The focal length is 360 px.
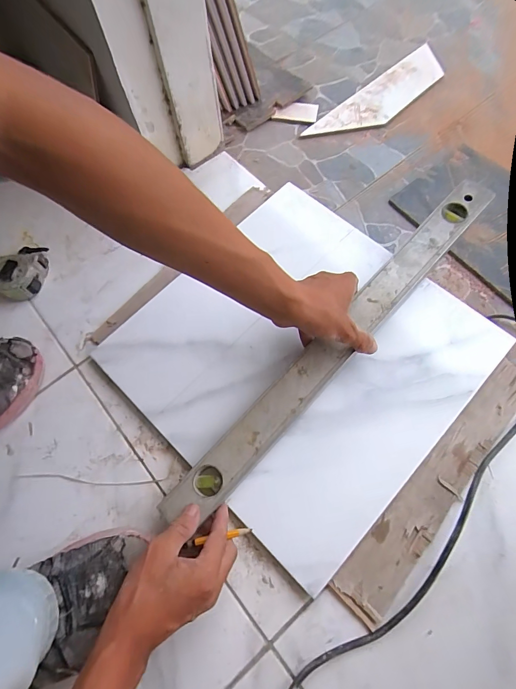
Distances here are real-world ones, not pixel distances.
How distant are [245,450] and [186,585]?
0.139 metres

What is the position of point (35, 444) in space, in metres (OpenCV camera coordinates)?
(-0.280, 0.126, 0.458)

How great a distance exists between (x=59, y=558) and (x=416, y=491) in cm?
39.0

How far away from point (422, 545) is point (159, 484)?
0.306m

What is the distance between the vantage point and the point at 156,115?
0.520 m

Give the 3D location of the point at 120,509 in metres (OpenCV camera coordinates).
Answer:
(-0.162, 0.194, 0.428)

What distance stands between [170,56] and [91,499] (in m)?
0.676

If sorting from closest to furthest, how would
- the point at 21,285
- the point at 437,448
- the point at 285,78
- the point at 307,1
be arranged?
the point at 437,448 → the point at 21,285 → the point at 285,78 → the point at 307,1

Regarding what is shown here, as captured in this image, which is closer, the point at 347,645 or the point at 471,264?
the point at 347,645

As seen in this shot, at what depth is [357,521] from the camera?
40.1cm

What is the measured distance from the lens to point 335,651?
1.214 feet

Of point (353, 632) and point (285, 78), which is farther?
point (285, 78)

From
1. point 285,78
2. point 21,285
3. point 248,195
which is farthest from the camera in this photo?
point 285,78

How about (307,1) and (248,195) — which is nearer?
(248,195)

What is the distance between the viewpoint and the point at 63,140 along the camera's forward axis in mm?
215

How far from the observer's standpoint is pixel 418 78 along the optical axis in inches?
29.95

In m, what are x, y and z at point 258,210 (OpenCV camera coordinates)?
(0.000, -0.205, 0.555)

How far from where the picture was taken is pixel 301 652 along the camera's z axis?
0.372 meters

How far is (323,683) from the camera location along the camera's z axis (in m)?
0.363

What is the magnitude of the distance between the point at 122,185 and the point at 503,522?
0.503m

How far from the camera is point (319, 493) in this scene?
41.6 cm

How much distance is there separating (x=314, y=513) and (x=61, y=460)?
313 mm

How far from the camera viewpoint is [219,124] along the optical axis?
58.6cm
